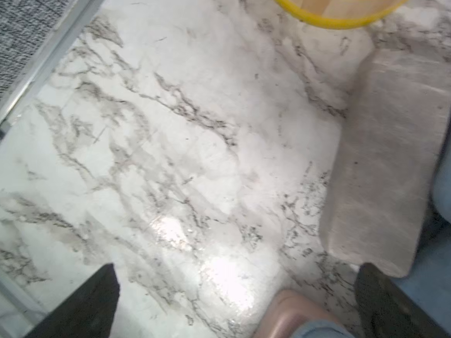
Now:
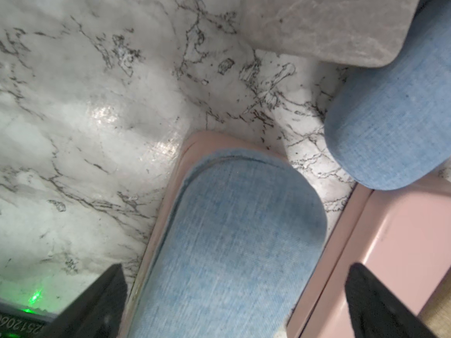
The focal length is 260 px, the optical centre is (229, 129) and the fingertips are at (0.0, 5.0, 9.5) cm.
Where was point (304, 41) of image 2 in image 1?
[354, 258]
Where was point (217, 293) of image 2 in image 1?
out of view
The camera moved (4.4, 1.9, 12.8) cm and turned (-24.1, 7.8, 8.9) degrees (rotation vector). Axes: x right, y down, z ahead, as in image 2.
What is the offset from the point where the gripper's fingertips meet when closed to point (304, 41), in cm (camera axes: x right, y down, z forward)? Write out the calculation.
In image 1: (354, 258)
Lens distortion: small, but non-square pixels can throw off triangulation
Depth ~ 9.8 cm
Right of the camera ~ 2.8 cm
Down from the camera ~ -3.1 cm
Offset = (right, down, depth) - fingertips = (2.8, -3.1, 9.8) - (0.0, 5.0, 9.5) = (2.8, -8.1, 0.3) cm
If I closed now, would that point be between the fingertips? no
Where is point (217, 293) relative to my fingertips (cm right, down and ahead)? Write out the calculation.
In image 1: out of view, so can't triangulate
Depth ~ 9.6 cm
Right of the camera ~ -0.4 cm
Down from the camera ~ 5.7 cm
Offset = (right, down, depth) - fingertips = (-0.4, 5.7, 9.6) - (0.0, 5.0, 9.5) = (-0.4, 0.7, 0.1) cm
If I closed now, would that point be between the fingertips? yes
